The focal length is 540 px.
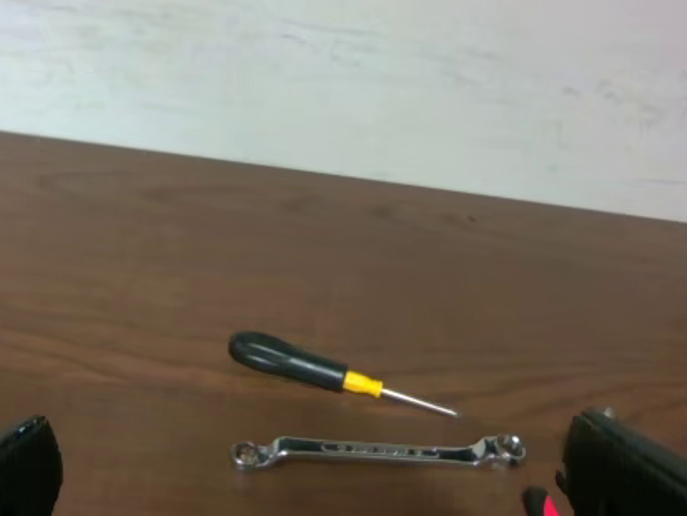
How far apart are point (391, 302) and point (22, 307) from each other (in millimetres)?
268

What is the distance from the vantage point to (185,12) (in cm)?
51.3

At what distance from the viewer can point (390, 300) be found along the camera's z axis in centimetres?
43.2

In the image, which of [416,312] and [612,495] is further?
[416,312]

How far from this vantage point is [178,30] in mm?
522

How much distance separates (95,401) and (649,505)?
11.48 inches

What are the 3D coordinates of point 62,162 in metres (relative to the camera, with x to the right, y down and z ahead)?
(-0.292, -0.099, 0.537)

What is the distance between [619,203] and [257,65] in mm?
440

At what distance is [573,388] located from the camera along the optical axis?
15.04 inches

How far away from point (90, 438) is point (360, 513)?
0.146 meters

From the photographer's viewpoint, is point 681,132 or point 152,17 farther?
point 681,132

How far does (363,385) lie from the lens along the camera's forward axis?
0.334 m

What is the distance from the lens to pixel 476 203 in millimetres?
616

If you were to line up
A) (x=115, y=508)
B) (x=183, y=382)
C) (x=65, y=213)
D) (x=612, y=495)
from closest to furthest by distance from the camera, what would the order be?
(x=612, y=495), (x=115, y=508), (x=183, y=382), (x=65, y=213)

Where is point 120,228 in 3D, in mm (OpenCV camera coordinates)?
(-192, -25, 451)

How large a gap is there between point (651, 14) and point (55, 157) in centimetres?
60.8

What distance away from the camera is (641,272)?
1.793ft

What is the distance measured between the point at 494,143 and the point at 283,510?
462mm

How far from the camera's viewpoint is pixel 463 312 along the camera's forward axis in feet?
1.433

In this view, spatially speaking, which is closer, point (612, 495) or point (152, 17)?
point (612, 495)

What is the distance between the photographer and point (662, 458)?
0.254 feet

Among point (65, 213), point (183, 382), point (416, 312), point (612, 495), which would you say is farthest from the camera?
point (65, 213)

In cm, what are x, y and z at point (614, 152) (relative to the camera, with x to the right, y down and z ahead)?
(29.5, -11.5, 61.3)
